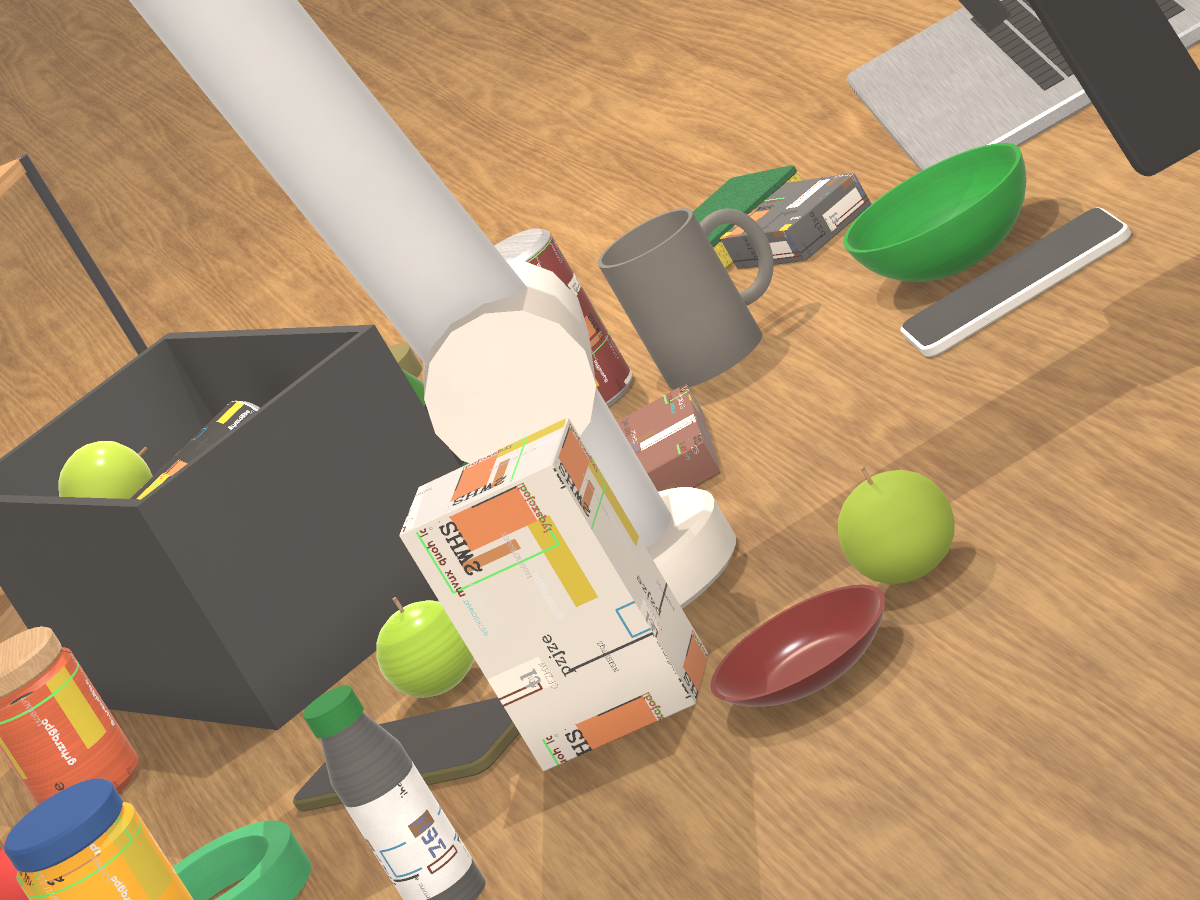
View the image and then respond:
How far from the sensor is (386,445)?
9.594ft

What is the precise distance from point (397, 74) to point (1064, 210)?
4.763 feet

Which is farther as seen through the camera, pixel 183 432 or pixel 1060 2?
pixel 183 432

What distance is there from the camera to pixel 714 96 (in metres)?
3.672

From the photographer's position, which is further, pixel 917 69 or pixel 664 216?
pixel 917 69

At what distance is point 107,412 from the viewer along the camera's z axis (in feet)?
10.319

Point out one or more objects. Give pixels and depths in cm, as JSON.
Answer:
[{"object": "bowl", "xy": [800, 648], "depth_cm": 254.1}, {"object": "bottle", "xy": [391, 802], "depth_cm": 245.5}]

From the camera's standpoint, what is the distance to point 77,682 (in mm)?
2922

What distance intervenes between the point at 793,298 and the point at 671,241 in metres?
0.125

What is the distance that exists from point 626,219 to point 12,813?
0.748 metres

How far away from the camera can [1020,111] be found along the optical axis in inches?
124.87

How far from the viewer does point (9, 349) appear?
416.9cm

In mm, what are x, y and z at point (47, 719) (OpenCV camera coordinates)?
(-347, 169, 2907)

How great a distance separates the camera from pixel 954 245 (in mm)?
2939

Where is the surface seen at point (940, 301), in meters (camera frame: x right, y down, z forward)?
(0.215, -0.094, 2.920)

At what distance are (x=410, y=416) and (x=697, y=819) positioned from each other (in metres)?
0.582

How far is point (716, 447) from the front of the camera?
292.4 centimetres
